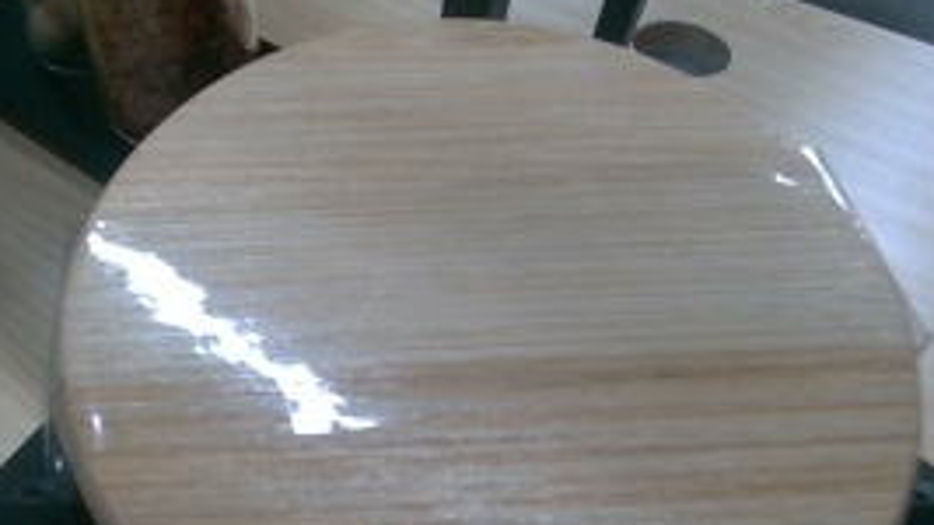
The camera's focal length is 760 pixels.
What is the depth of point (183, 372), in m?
0.07
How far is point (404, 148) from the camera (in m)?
0.08
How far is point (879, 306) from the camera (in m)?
0.07
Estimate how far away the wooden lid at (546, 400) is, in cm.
6.8
